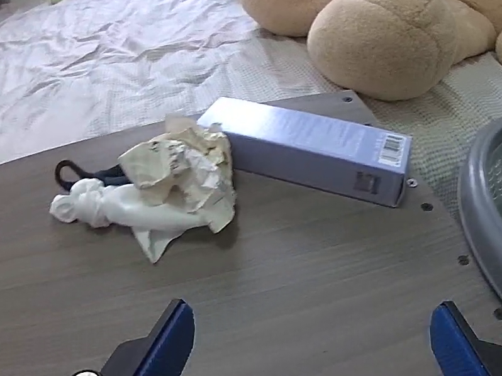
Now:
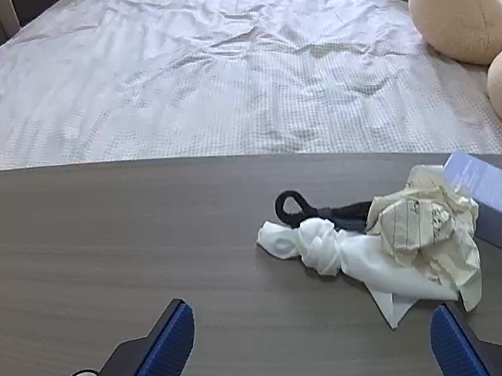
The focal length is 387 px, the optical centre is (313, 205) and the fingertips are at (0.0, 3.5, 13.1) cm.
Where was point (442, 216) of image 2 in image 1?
[177, 149]
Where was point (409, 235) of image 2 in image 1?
[150, 172]
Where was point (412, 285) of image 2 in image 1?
[165, 218]
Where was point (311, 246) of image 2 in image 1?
[77, 202]
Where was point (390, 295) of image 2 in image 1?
[148, 232]
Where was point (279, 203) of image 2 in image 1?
[57, 173]
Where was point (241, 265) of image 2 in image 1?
[40, 235]
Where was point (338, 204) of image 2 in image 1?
[111, 165]
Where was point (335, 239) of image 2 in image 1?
[100, 192]
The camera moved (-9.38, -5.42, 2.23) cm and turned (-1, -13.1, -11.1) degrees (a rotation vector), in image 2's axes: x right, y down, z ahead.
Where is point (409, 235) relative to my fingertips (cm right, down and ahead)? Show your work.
Same point in image 1: (150, 172)
Lens distortion: too large to triangulate
Depth by eye ≈ 21.0 cm
Right of the camera = (x − centre x) × depth ÷ focal length = (409 − 313) × 21.0 ÷ 387 = 5.2 cm
Down from the camera = (y − centre y) × depth ÷ focal length = (235 − 205) × 21.0 ÷ 387 = 1.6 cm
Offset = (right, down, depth) − fingertips = (5.2, 1.6, 21.0) − (0.0, 3.5, 13.1) = (5.2, -1.9, 7.9) cm
Would the fingertips close on that exact spot? no
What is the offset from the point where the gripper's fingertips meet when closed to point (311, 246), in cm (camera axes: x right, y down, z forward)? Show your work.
Same point in image 1: (77, 202)
Lens distortion: too large to triangulate
Depth by eye ≈ 22.3 cm
Right of the camera = (x − centre x) × depth ÷ focal length = (311 − 313) × 22.3 ÷ 387 = -0.1 cm
Down from the camera = (y − centre y) × depth ÷ focal length = (246 − 205) × 22.3 ÷ 387 = 2.4 cm
Offset = (right, down, depth) − fingertips = (-0.1, 2.4, 22.3) − (0.0, 3.5, 13.1) = (-0.1, -1.1, 9.2) cm
Would the fingertips close on that exact spot? no
